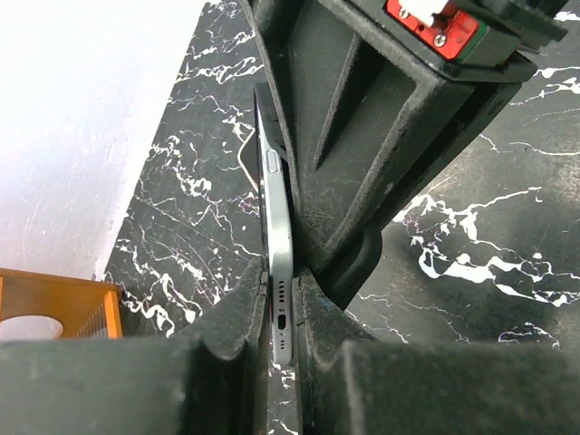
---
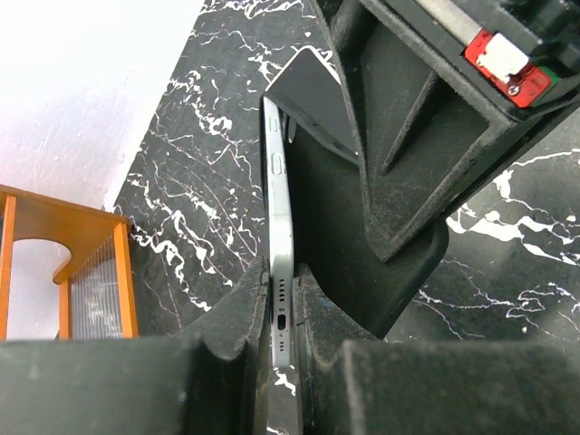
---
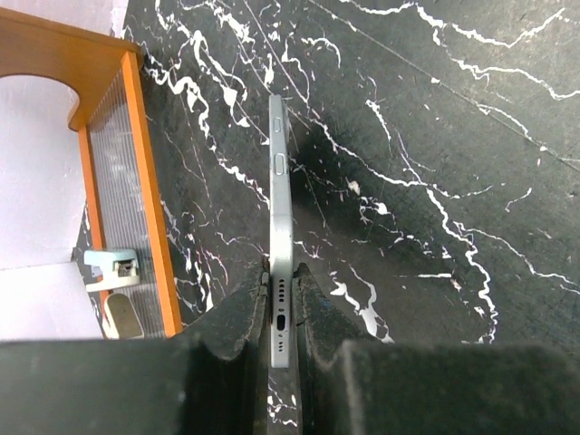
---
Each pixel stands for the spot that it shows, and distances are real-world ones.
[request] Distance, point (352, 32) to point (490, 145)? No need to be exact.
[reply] Approximately 104 mm
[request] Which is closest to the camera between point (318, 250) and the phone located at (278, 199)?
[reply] The phone located at (278, 199)
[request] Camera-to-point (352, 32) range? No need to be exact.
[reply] Approximately 222 mm
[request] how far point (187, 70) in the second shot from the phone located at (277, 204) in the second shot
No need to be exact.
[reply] Approximately 506 mm
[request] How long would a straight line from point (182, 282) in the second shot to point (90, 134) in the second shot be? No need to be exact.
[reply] Approximately 293 mm
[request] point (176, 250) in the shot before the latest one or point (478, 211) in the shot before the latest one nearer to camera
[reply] Point (478, 211) in the shot before the latest one
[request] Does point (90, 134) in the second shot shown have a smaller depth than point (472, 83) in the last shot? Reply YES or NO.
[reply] NO
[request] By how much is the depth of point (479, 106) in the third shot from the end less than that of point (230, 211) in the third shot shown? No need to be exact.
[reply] 209 mm
